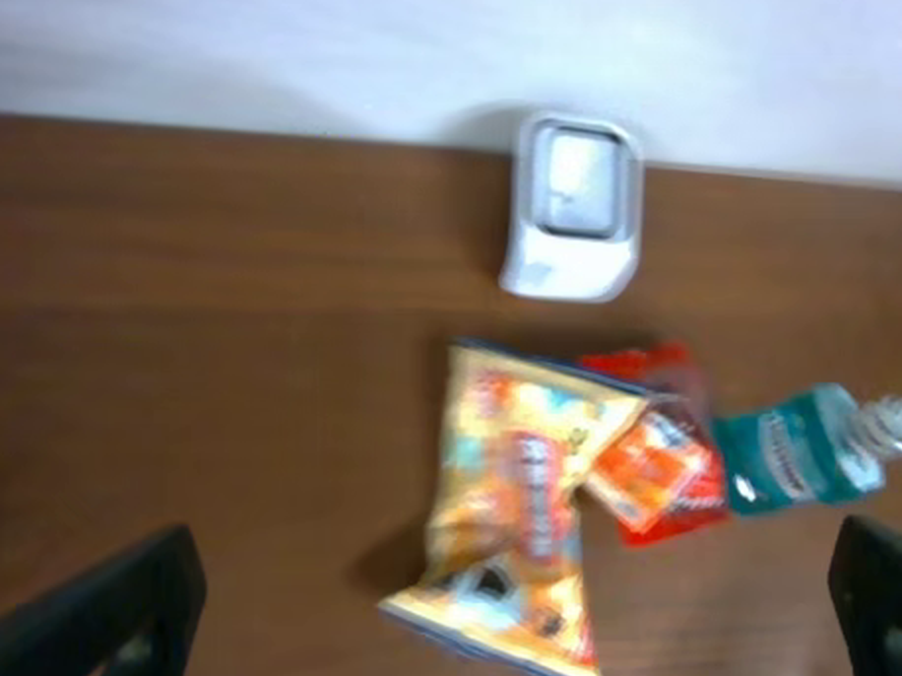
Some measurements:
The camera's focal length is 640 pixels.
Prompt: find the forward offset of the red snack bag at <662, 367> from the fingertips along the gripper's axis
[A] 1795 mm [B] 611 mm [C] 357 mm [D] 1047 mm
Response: C

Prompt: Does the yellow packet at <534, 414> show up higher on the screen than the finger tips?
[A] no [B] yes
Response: B

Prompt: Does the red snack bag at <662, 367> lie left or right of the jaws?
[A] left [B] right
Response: B

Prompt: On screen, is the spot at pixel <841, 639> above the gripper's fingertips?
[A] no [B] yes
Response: A

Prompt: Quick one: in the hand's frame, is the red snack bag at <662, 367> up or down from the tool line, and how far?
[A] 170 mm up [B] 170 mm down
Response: B

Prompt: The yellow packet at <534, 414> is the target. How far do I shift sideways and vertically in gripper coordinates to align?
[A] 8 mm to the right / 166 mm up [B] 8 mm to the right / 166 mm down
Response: B

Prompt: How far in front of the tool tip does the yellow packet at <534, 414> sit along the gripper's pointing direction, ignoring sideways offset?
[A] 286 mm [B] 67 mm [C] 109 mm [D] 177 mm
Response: A

